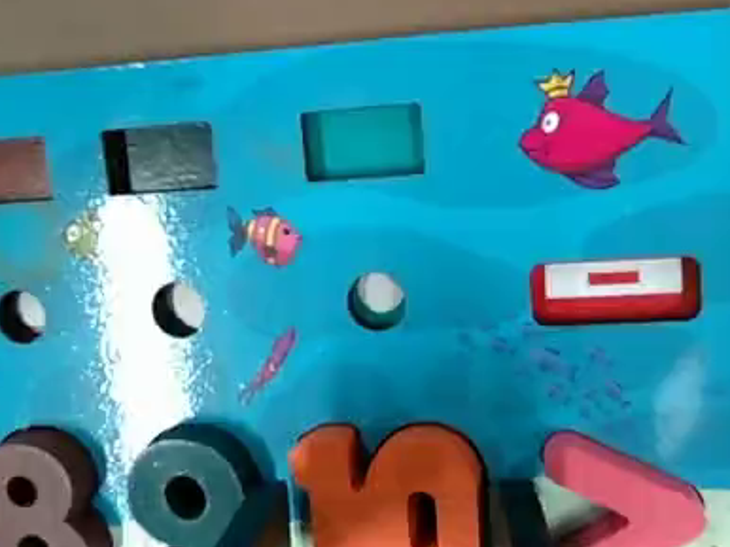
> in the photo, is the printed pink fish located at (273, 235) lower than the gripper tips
No
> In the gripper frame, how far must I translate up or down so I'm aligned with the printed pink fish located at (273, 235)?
Up by 2.3 inches
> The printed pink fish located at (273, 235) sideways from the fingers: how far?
Left by 1.1 inches
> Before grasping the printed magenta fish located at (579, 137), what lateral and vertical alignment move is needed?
Right by 1.4 inches, up by 3.1 inches
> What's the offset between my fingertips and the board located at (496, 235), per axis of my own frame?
Right by 0.8 inches, up by 2.3 inches, forward by 0.0 inches
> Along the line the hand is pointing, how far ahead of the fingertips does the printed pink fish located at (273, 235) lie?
Approximately 0.3 inches
